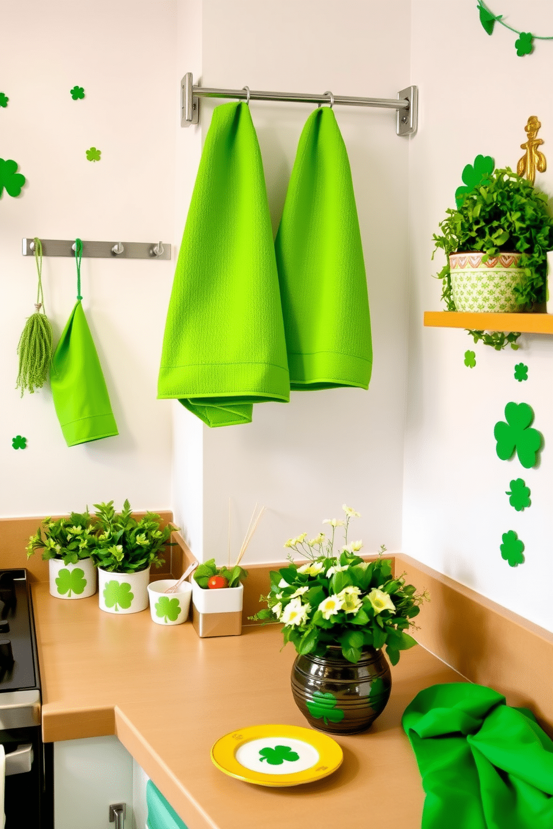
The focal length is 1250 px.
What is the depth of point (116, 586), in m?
2.395
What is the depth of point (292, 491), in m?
2.379
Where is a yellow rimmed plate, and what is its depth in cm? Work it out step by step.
Location: (276, 755)
Endpoints: (211, 754), (342, 757)
Span in pixels = sqrt((342 - 211)**2 + (757 - 754)**2) = 131 px
Real span ~ 19.2 cm
Depth = focal length * real span / span in pixels = 1250 * 19.2 / 131 = 183.2 cm
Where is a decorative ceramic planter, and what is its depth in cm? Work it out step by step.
Location: (341, 689)
Endpoints: (292, 691), (391, 688)
Span in pixels = sqrt((391 - 292)**2 + (691 - 688)**2) = 99 px
Real span ~ 15.1 cm
Depth = focal length * real span / span in pixels = 1250 * 15.1 / 99 = 190.7 cm
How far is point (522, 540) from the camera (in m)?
2.013
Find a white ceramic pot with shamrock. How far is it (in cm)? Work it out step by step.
Location: (127, 556)
Endpoints: (122, 613), (127, 501)
Span in pixels = sqrt((127 - 122)**2 + (613 - 501)**2) = 112 px
Real span ~ 22.0 cm
Depth = focal length * real span / span in pixels = 1250 * 22.0 / 112 = 245.5 cm
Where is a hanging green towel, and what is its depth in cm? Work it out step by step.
Location: (224, 284)
Endpoints: (219, 424), (232, 105)
Span in pixels = sqrt((232 - 219)**2 + (424 - 105)**2) = 319 px
Real span ~ 54.6 cm
Depth = focal length * real span / span in pixels = 1250 * 54.6 / 319 = 213.9 cm
